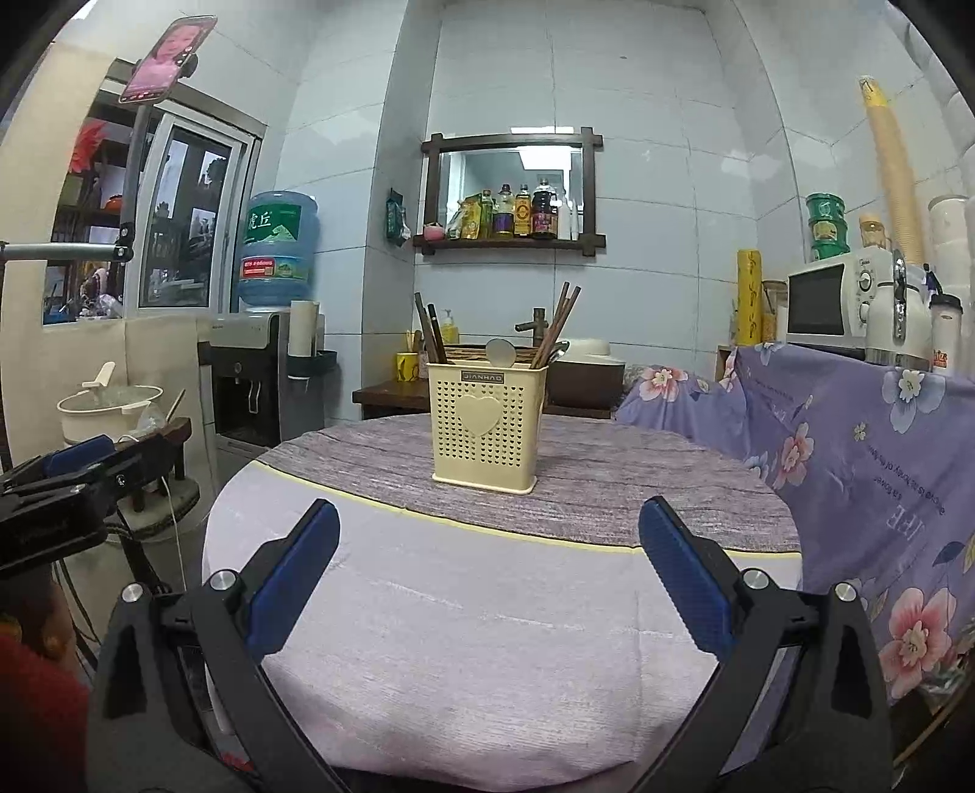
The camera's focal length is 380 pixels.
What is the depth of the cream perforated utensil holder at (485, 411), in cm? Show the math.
True span ≈ 13.2 cm
Edges: (431, 420), (538, 430)
Apparent span = √((538 − 431)² + (430 − 420)²) = 107 px
Distance = focal length × true span / apparent span = 380 × 13.2 / 107 = 46.9 cm
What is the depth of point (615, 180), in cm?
127.9
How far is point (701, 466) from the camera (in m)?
0.517
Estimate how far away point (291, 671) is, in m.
0.155
